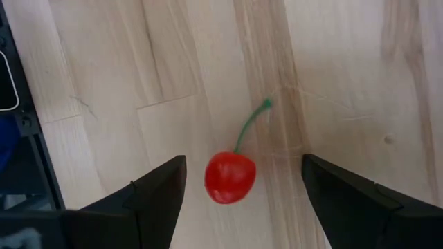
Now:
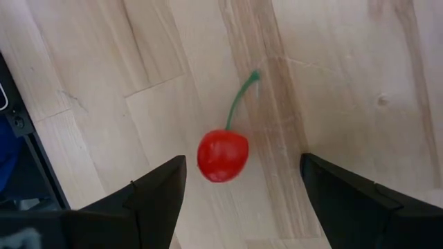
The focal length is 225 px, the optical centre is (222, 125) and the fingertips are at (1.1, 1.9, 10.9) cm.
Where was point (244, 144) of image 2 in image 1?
[252, 168]
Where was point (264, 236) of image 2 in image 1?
out of view
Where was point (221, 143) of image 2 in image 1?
[229, 165]
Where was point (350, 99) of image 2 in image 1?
[358, 134]
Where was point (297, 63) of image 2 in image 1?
[310, 96]
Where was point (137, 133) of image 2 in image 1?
[144, 144]
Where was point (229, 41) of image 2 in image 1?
[245, 67]
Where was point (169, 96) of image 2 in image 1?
[180, 112]
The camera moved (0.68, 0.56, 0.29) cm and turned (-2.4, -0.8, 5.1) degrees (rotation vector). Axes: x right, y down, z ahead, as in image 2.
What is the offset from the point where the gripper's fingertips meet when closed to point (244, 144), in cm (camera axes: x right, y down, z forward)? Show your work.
Same point in image 1: (252, 168)
Lens distortion: small
Without the rotation = (252, 168) rotated by (2.4, 0.8, -5.1) degrees = (258, 155)
Disparity in x = 258 - 244 = 14 px
Pixels from centre = 258 - 222 = 36 px
Depth = (focal length · move right - pixels from centre · move ahead) / disparity = (225 · 0.68 - 36 · 0.29) / 14 = (153 - 10.44) / 14 = 142.56 / 14 = 10.2 cm
Right of the camera = (x - centre x) · depth / focal length = (244 - 222) · 10.2 / 225 = 1.0 cm
Down from the camera = (y - centre y) · depth / focal length = (144 - 125) · 10.2 / 225 = 0.9 cm
Offset = (right, down, depth) - fingertips = (1.0, 0.9, 10.2) - (1.1, 1.9, 10.9) = (-0.1, -1.0, -0.7) cm
Between the fingers? maybe
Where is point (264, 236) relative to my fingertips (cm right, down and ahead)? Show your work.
Same point in image 1: out of view, so can't triangulate
Estimated depth ≈ 12.3 cm
Right of the camera = (x - centre x) · depth / focal length = (264 - 222) · 12.3 / 225 = 2.3 cm
Down from the camera = (y - centre y) · depth / focal length = (236 - 125) · 12.3 / 225 = 6.1 cm
Offset = (right, down, depth) - fingertips = (2.3, 6.1, 12.3) - (1.1, 1.9, 10.9) = (1.2, 4.2, 1.4) cm
Between the fingers? no
